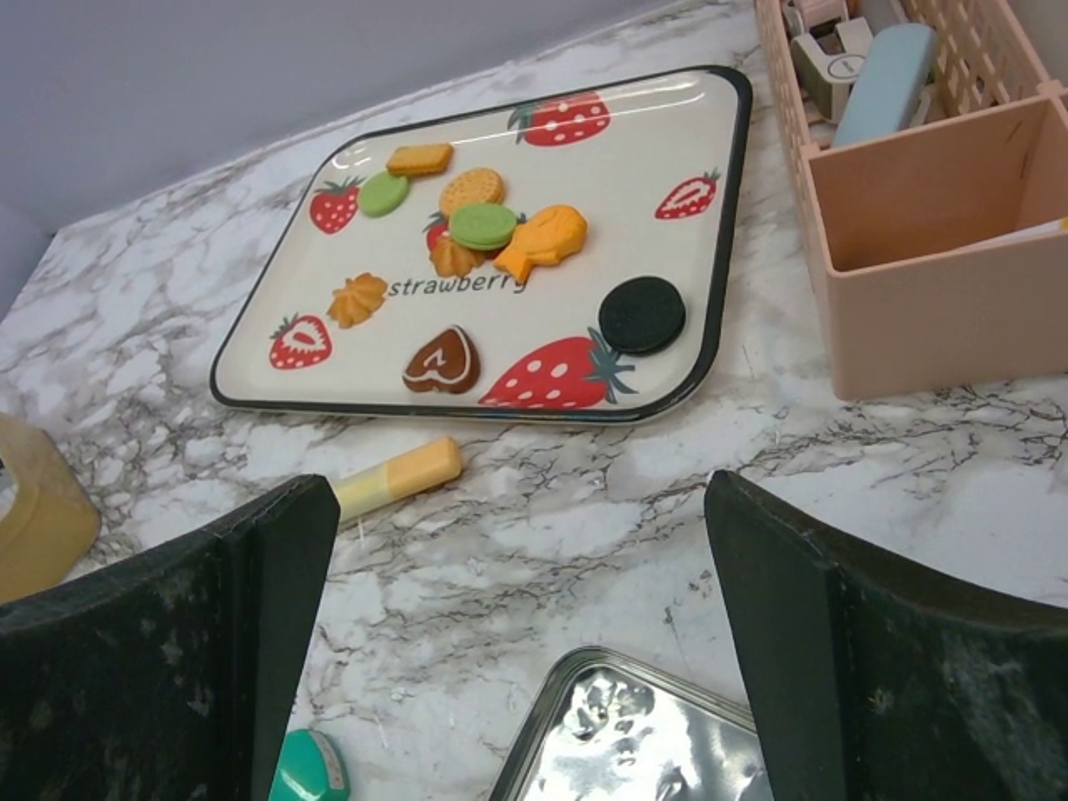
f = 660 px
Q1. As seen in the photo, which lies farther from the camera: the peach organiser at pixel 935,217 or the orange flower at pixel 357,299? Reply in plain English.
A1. Between the peach organiser at pixel 935,217 and the orange flower at pixel 357,299, the object deeper in the scene is the orange flower.

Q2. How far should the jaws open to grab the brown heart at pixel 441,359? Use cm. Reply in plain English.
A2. The width across the brown heart at pixel 441,359 works out to 4.4 cm.

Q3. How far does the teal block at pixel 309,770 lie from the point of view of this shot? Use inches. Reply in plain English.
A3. In camera coordinates, the teal block at pixel 309,770 has a depth of 11.1 in.

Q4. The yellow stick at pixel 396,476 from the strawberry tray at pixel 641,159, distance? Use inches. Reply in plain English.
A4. Measured point to point, the yellow stick at pixel 396,476 and the strawberry tray at pixel 641,159 are 10.0 in apart.

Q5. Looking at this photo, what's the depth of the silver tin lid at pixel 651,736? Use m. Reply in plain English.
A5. The camera is separated from the silver tin lid at pixel 651,736 by 0.254 m.

